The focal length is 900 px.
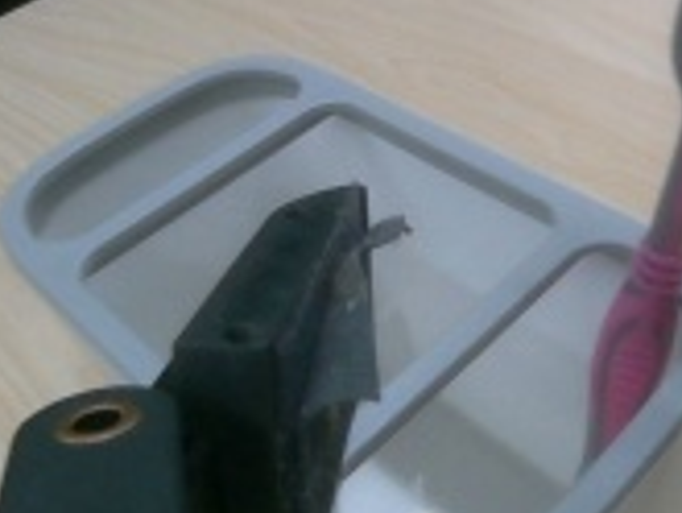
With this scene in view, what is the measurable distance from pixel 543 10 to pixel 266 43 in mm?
139

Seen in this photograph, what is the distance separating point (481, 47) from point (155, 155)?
0.23 m

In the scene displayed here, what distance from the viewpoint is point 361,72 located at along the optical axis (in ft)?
1.38

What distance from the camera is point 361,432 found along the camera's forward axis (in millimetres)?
129

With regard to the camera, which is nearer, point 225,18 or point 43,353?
point 43,353

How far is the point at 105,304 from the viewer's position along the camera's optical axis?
18.6 centimetres

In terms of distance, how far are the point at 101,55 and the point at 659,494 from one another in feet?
1.35

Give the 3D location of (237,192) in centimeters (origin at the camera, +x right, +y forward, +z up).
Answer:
(-2.2, 20.7, 1.5)

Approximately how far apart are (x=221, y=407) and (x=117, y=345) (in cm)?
9.7

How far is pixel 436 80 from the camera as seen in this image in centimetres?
40.2

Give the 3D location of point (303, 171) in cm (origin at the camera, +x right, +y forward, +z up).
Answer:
(-0.8, 21.7, 2.0)

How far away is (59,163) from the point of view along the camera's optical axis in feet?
0.70

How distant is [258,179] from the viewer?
0.21 m

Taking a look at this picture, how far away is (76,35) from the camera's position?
50.6 centimetres

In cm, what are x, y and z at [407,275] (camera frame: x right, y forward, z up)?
(1.8, 23.8, -0.5)

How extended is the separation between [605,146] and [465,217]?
170mm

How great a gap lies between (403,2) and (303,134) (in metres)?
0.27

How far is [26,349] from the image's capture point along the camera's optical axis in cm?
34.2

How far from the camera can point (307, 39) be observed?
0.45m
